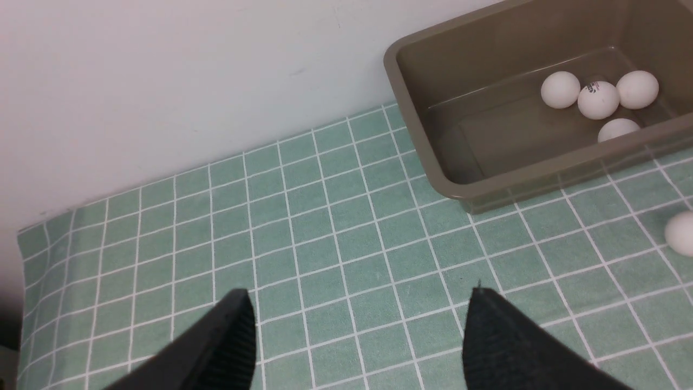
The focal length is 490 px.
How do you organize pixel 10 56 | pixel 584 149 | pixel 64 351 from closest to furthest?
pixel 584 149 < pixel 10 56 < pixel 64 351

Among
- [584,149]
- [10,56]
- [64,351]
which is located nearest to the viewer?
[584,149]

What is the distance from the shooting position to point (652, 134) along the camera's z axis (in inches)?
16.42

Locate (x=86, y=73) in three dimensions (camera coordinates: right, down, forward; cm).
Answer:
(-27.1, -13.3, 51.0)

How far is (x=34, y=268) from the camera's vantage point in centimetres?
62.9

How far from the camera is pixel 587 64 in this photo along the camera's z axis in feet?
1.932

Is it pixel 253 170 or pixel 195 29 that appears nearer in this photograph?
pixel 195 29

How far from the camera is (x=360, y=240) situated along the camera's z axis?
1.753ft

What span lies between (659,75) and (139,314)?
63.7 centimetres

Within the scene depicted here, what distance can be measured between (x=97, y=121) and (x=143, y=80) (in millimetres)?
83

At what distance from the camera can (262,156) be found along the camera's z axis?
64.0 cm

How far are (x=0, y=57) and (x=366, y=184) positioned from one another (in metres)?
0.389

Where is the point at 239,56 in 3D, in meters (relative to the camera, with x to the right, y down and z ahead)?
(-0.117, -0.157, 0.529)

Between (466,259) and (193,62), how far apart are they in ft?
1.160

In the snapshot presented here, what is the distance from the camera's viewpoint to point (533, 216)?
49.9 cm

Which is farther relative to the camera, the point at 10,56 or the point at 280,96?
the point at 280,96

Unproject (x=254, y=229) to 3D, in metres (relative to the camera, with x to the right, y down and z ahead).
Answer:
(-0.110, 0.034, 0.578)

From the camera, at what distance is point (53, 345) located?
557 mm

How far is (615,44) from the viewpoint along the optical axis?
1.915 feet

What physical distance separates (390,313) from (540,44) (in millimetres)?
350

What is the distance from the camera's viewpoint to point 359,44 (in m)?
0.546

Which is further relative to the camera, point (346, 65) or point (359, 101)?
point (359, 101)

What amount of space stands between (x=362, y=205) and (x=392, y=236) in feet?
0.188
